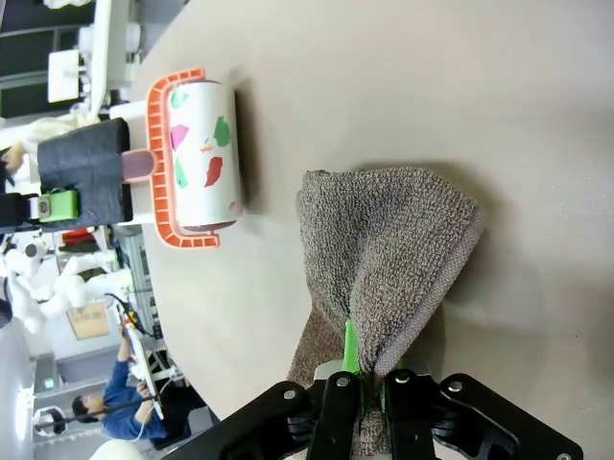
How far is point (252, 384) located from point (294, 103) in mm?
277

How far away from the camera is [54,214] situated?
0.222 meters

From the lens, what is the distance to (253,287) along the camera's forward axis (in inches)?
11.64

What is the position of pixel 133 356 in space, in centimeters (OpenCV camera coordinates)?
(-117.9, 82.3, 215.8)

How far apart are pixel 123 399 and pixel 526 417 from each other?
267.6 cm

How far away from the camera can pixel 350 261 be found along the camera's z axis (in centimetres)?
14.1

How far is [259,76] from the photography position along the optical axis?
0.233 meters

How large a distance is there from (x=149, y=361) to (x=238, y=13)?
2.218 m

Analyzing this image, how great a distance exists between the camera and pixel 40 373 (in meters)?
4.100

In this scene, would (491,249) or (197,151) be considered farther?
(197,151)

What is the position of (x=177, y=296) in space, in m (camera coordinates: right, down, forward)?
(-0.194, 0.089, 0.516)

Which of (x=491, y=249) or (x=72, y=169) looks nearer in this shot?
(x=491, y=249)

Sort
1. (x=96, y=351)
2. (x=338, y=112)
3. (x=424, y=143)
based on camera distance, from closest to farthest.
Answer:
(x=424, y=143) → (x=338, y=112) → (x=96, y=351)

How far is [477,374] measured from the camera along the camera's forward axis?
0.453 ft

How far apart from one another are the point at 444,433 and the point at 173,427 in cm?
258.1

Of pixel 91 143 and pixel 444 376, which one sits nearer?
pixel 444 376

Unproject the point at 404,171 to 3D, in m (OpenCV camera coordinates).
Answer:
(0.038, -0.026, 0.126)

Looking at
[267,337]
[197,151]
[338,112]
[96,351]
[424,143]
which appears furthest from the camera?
[96,351]

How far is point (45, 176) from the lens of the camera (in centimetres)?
22.4

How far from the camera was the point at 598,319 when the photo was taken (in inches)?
3.60

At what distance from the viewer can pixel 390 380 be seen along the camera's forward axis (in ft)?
0.318

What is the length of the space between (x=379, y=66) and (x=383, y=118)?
26 mm

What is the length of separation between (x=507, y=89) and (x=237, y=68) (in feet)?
0.702
